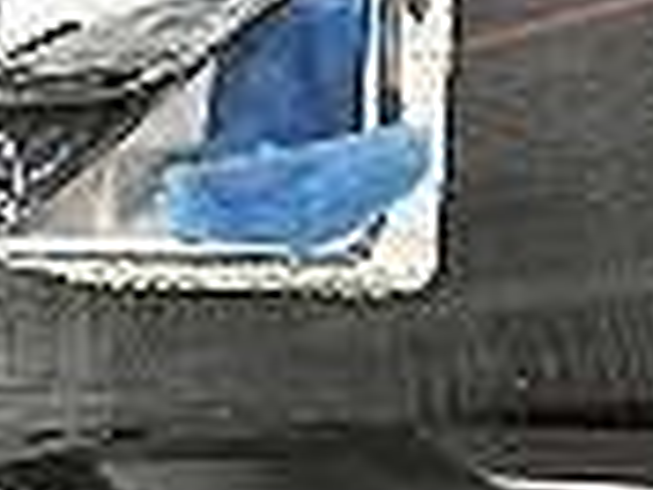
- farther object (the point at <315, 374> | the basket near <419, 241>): the point at <315, 374>
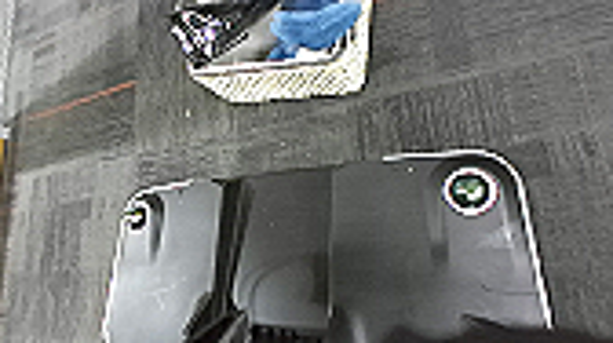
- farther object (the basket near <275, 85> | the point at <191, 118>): the point at <191, 118>
